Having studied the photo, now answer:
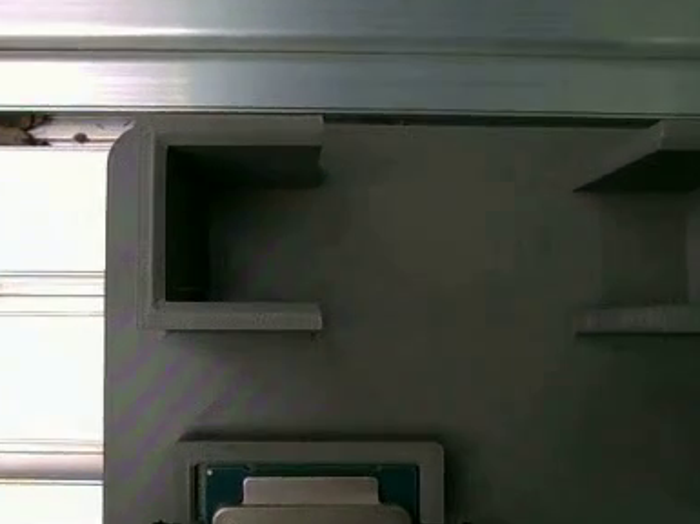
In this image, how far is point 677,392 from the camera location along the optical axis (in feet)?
0.565

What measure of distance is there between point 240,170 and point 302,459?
0.062 metres

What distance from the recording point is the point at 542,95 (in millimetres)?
182

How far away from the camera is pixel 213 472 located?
14.8 cm

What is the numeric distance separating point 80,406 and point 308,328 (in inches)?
2.76

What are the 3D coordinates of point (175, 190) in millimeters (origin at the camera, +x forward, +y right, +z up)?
(134, -33, 13)

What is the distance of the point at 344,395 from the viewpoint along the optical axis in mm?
164

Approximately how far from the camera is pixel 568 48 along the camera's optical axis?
0.603 ft

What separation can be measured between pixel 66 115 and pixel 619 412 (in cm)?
14.8

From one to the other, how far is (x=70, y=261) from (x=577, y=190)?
12.0cm

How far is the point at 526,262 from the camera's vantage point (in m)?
0.171

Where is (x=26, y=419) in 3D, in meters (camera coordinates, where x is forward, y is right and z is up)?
(0.163, -0.077, -0.037)

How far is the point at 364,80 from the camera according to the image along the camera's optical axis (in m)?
0.178

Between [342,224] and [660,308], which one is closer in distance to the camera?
[660,308]

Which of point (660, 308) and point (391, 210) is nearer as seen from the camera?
point (660, 308)

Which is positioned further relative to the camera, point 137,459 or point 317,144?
point 137,459

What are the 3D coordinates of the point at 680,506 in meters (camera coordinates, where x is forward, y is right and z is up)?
(0.170, 0.076, -0.057)

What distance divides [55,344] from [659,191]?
14.5 centimetres

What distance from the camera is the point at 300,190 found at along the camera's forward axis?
0.552 feet

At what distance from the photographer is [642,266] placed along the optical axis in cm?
17.4

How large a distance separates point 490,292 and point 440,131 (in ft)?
0.127
